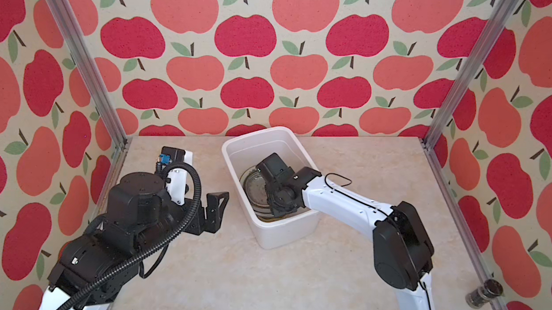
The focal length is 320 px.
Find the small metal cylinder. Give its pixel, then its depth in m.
(477, 297), 0.827 m
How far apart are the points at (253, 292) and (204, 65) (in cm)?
70.5
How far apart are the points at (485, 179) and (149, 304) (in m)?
1.027
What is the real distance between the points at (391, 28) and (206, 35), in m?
0.547
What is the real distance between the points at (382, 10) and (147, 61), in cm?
72.0
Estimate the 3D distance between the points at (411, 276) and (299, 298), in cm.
38.8
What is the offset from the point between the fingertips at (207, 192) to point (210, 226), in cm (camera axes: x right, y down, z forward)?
1.8, 5.3, -8.2
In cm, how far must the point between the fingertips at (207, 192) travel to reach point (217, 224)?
10.3
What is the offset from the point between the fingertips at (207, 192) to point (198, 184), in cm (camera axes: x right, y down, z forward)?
1.9, -2.4, -19.4
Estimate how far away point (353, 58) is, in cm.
103.5
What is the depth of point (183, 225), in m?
0.406
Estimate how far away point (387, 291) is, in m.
0.879
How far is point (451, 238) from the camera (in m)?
0.974
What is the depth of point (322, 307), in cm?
84.8
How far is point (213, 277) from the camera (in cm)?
90.8
